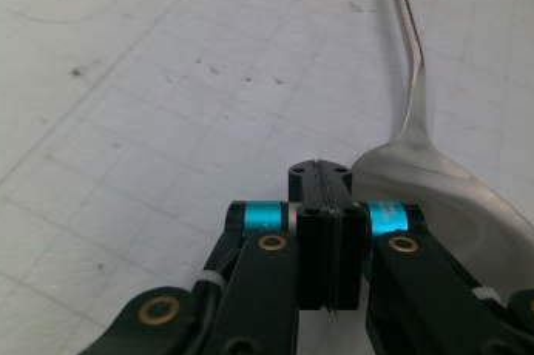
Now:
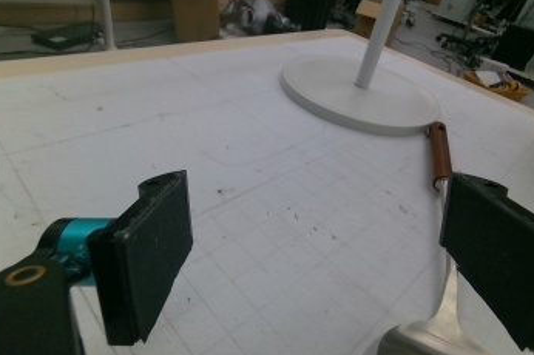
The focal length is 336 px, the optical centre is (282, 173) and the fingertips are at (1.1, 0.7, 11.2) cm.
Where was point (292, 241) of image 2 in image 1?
[222, 110]
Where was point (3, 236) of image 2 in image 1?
out of view
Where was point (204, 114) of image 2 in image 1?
out of view
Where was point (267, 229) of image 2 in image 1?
[178, 105]
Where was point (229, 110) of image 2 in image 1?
out of view
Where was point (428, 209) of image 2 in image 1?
out of view
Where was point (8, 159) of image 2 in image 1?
out of view
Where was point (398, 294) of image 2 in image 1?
[387, 129]
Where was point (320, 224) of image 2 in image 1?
[253, 69]
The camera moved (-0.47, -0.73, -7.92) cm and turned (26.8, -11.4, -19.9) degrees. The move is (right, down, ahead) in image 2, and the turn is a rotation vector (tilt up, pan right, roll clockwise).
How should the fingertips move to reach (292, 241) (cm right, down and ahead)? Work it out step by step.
In image 1: (222, 110)
Lens distortion: small
With the camera's turn undone = (222, 110) rotated by (-26.8, 11.4, 19.9) degrees = (286, 262)
Parallax in y = 262 - 241 = 21 px
Pixels from centre = 262 - 173 = 89 px
Depth = (focal length * move down - pixels from centre * move ahead) / parallax = (336 * (-0.73) - 89 * (-7.92)) / 21 = (-245.28 - (-704.88)) / 21 = 459.6 / 21 = 21.9 cm
Right of the camera = (x - centre x) * depth / focal length = (292 - 282) * 21.9 / 336 = 0.7 cm
Down from the camera = (y - centre y) * depth / focal length = (241 - 173) * 21.9 / 336 = 4.4 cm
From the fingertips = (right, down, depth) - fingertips = (0.7, 4.4, 21.9) - (1.1, 0.7, 11.2) = (-0.4, 3.7, 10.7) cm
Between the fingers? no
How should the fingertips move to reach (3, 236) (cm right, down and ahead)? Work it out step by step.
In image 1: out of view, so can't triangulate
Depth ≈ 18.6 cm
Right of the camera ≈ -15.7 cm
Down from the camera ≈ 3.6 cm
From the fingertips = (right, down, depth) - fingertips = (-15.7, 3.6, 18.6) - (1.1, 0.7, 11.2) = (-16.8, 2.9, 7.4) cm
Between the fingers? no
